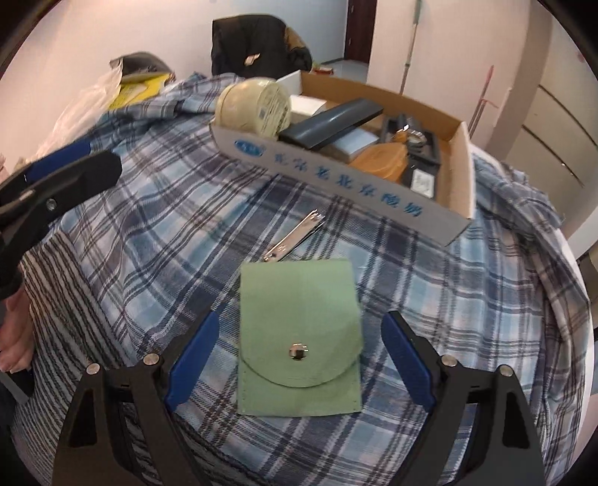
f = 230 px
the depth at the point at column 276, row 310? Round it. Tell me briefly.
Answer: Roughly 0.13 m.
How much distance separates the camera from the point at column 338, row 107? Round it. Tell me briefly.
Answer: That's 0.21 m.
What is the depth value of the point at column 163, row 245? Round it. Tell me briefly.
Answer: Roughly 0.16 m from the viewpoint.
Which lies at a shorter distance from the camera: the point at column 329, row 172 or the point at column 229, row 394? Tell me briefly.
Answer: That would be the point at column 229, row 394.
